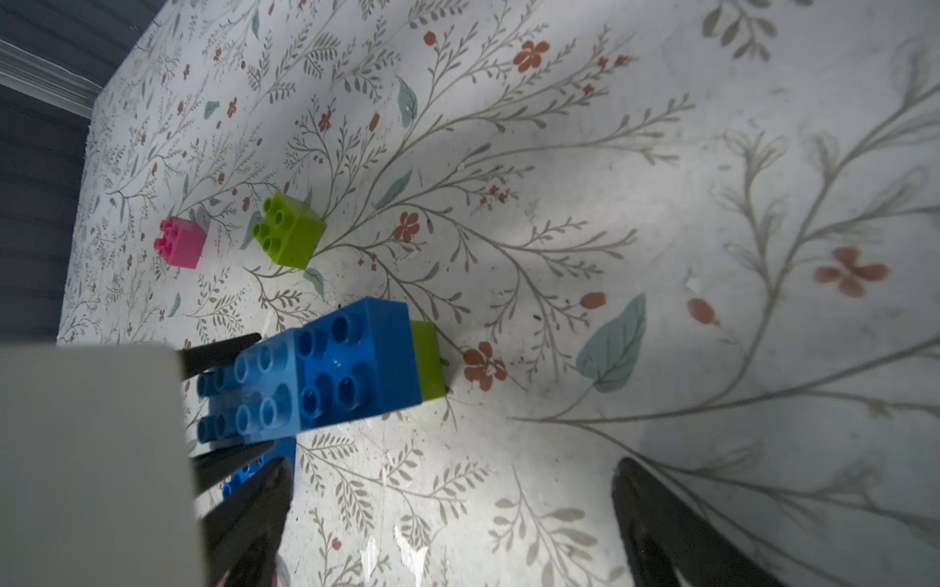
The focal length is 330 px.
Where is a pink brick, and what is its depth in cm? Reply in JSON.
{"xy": [181, 243], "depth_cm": 27.3}
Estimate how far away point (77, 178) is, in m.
0.569
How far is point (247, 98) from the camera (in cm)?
27.7
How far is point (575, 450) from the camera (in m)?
0.115
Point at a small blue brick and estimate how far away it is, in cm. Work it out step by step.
Pixel: (334, 372)
Opposite edges: (291, 329), (316, 427)
Size in the image = √((316 − 291)² + (427 − 329)²) = 101 px
Physical size ≈ 3.0 cm
Distance from the camera = focal length × physical size ÷ size in the image = 330 × 3.0 ÷ 101 = 9.8 cm
